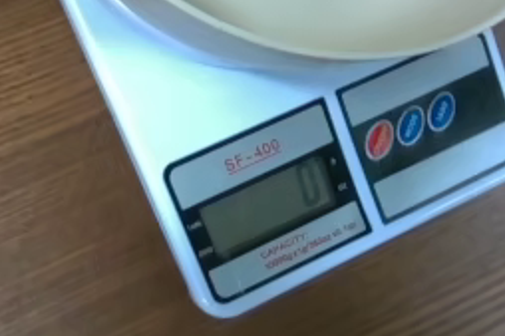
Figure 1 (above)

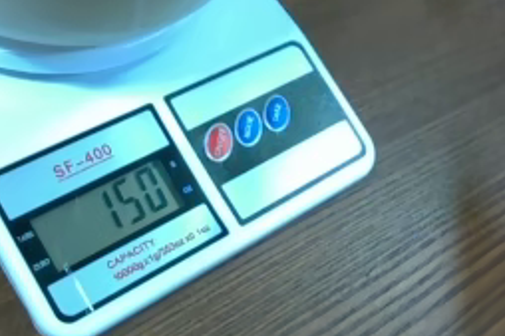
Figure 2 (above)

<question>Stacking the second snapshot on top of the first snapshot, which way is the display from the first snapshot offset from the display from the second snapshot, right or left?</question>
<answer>right</answer>
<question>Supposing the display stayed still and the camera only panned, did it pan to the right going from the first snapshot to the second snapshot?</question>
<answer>yes</answer>
